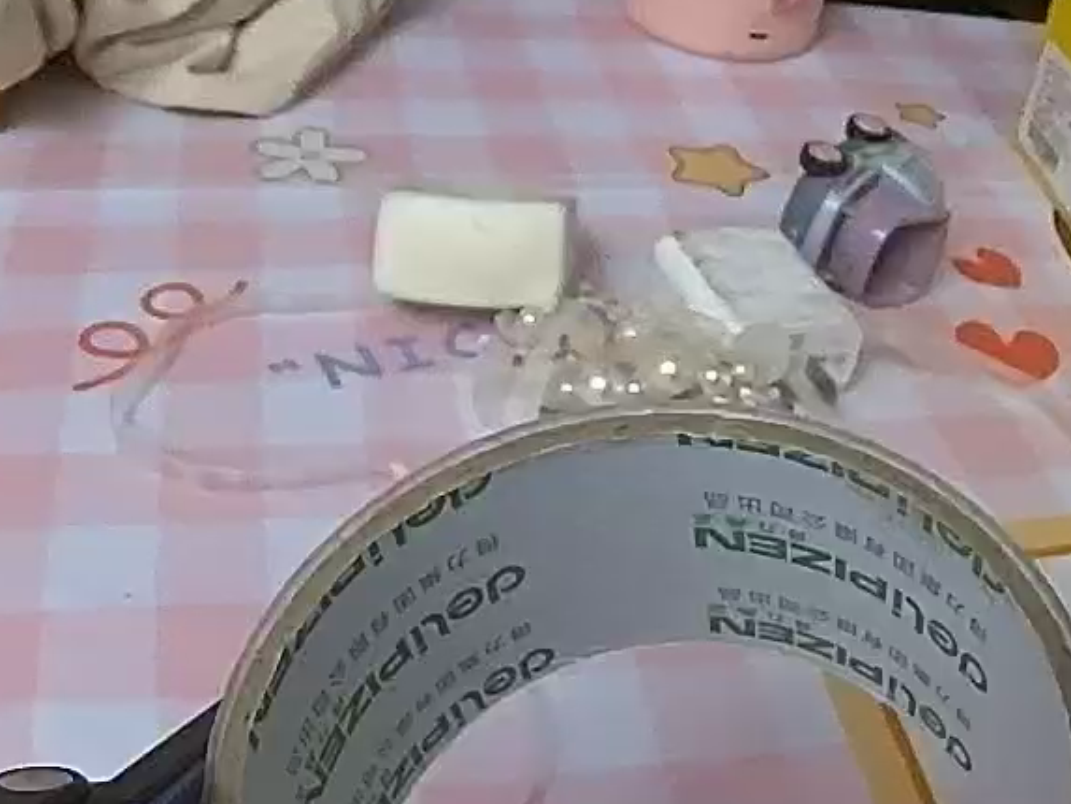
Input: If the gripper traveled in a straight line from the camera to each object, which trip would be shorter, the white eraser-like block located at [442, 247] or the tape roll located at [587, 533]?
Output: the tape roll
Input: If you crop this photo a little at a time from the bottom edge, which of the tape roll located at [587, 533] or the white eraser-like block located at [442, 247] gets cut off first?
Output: the tape roll
